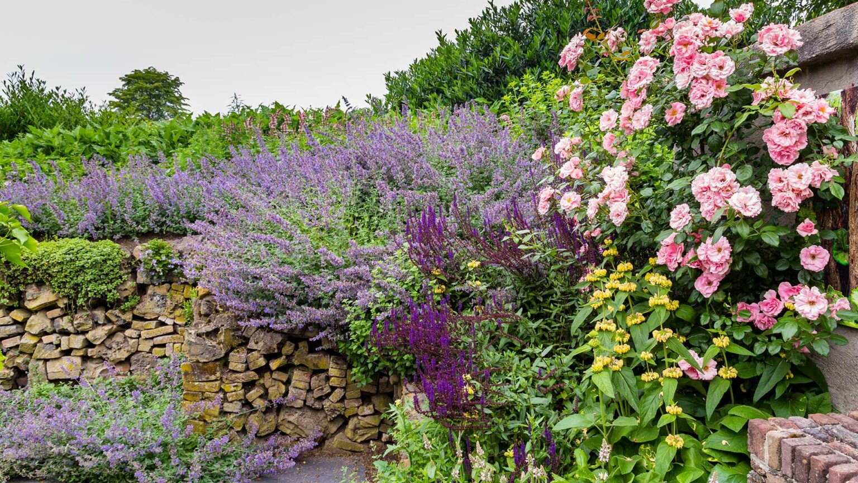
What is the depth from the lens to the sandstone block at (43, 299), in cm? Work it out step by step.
Edge pixels: (23, 297), (59, 297)
Actual size parallel to the image plane ≈ 31.6 cm
Size in the image = 59 - 23 = 36 px
Focal length ≈ 580 px
Distance = focal length · actual size / size in the image = 580 · 31.6 / 36 = 509.1 cm
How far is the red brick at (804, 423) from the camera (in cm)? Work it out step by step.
Edge pixels: (788, 419), (817, 425)
Actual size parallel to the image plane ≈ 10.2 cm
Size in the image = √((817 - 788)² + (425 - 419)²) = 30 px
Distance = focal length · actual size / size in the image = 580 · 10.2 / 30 = 197.2 cm
